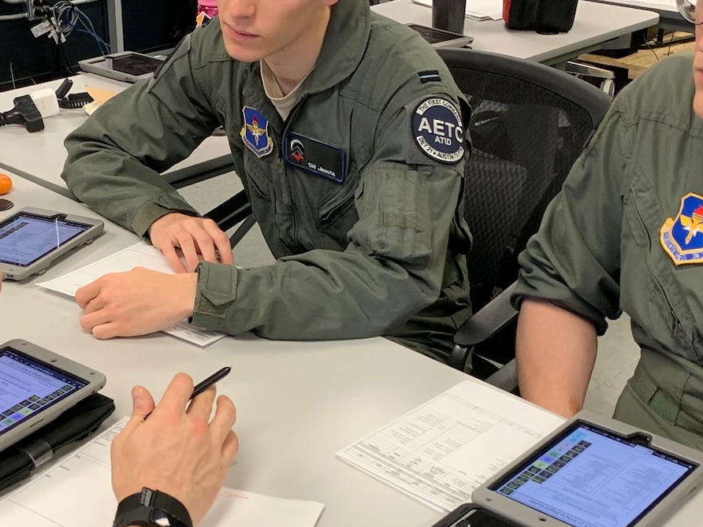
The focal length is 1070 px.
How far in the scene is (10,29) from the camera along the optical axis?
4674mm

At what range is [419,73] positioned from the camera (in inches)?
69.8

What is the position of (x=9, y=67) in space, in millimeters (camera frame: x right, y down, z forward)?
(-1540, -884, 4758)

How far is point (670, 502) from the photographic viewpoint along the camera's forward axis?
3.71 ft

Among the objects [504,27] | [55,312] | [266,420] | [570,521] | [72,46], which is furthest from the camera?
[72,46]

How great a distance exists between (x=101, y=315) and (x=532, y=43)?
193cm

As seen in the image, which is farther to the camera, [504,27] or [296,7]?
[504,27]

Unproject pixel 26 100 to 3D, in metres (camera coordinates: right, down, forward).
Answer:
(-0.71, -0.36, 2.32)

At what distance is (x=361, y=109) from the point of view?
1793mm

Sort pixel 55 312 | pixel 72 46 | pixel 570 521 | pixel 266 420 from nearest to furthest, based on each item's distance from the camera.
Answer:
1. pixel 570 521
2. pixel 266 420
3. pixel 55 312
4. pixel 72 46

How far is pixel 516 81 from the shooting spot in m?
1.95

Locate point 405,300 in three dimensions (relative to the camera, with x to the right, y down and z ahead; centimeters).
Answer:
(8, 5, 155)

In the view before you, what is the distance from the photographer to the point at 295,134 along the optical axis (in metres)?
1.88

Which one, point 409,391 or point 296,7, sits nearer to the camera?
point 409,391

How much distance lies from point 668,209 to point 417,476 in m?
0.60

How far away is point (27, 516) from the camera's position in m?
1.08

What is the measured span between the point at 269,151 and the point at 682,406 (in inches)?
32.6

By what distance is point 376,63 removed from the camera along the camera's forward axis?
5.91 ft

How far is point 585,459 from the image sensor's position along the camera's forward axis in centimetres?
120

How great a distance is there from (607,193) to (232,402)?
72 centimetres

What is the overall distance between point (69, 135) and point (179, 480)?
1.12 metres

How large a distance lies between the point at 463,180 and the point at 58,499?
910 millimetres

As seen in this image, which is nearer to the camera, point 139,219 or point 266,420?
point 266,420
